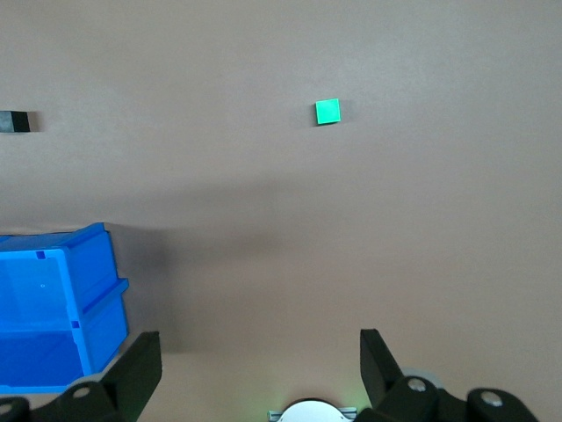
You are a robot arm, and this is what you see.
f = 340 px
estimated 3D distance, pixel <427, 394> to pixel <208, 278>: 59.0 centimetres
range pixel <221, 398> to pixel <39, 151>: 60.8 centimetres
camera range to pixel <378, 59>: 53.8 centimetres
